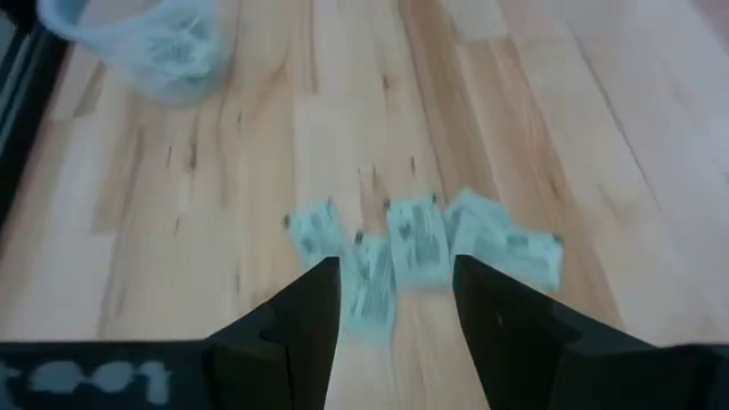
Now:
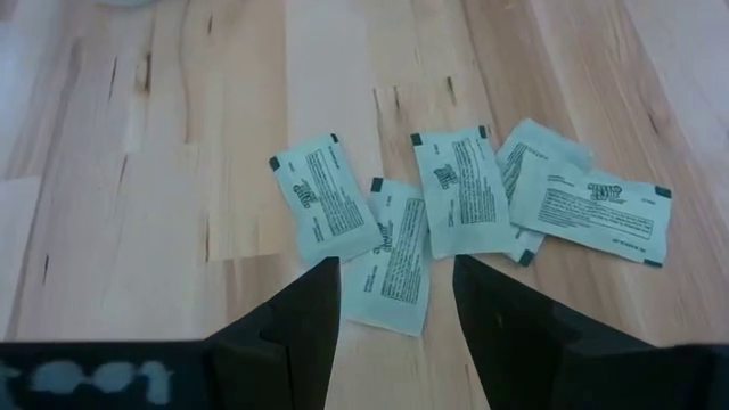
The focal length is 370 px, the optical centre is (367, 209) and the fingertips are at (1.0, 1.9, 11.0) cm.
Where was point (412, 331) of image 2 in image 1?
[382, 347]
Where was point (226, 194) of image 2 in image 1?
[251, 244]
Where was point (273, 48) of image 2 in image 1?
[286, 136]
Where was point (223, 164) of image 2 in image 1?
[249, 222]
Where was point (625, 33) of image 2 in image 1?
[537, 125]
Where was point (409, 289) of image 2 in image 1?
[381, 314]
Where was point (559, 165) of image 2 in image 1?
[486, 221]
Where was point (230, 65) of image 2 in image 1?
[255, 149]
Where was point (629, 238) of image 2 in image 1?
[532, 273]
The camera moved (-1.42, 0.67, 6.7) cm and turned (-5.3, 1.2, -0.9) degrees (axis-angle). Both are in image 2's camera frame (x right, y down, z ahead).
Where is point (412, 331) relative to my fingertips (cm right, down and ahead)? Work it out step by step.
Match in image 1: (382, 347)
Lens distortion: small
Corrected for the turn = (382, 347) rotated by (5.3, -1.2, 0.9) degrees = (372, 309)
Parallax in x = 372 - 412 = -40 px
Pixels from centre = 372 - 367 = 5 px
Depth = (focal length · move right - pixels from centre · move ahead) / parallax = (370 · (-1.42) - 5 · 6.7) / (-40) = (-525.4 - 33.5) / (-40) = -558.9 / (-40) = 14.0 cm
Right of the camera = (x - centre x) · depth / focal length = (412 - 367) · 14.0 / 370 = 1.7 cm
Down from the camera = (y - centre y) · depth / focal length = (331 - 209) · 14.0 / 370 = 4.6 cm
Offset = (right, down, depth) - fingertips = (1.7, 4.6, 14.0) - (1.0, 1.9, 11.0) = (0.7, 2.7, 3.0) cm
Between the fingers? no
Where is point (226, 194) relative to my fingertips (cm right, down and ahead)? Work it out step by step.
Match in image 1: (251, 244)
Lens distortion: small
Corrected for the turn = (251, 244) rotated by (5.3, -1.2, 0.9) degrees = (243, 208)
Parallax in x = 243 - 226 = 17 px
Pixels from centre = 243 - 367 = -124 px
Depth = (focal length · move right - pixels from centre · move ahead) / parallax = (370 · (-1.42) - (-124) · 6.7) / 17 = (-525.4 - (-830.8)) / 17 = 305.4 / 17 = 18.0 cm
Right of the camera = (x - centre x) · depth / focal length = (226 - 367) · 18.0 / 370 = -6.9 cm
Down from the camera = (y - centre y) · depth / focal length = (194 - 209) · 18.0 / 370 = -0.7 cm
Offset = (right, down, depth) - fingertips = (-6.9, -0.7, 18.0) - (1.0, 1.9, 11.0) = (-7.9, -2.6, 7.0) cm
Between the fingers? no
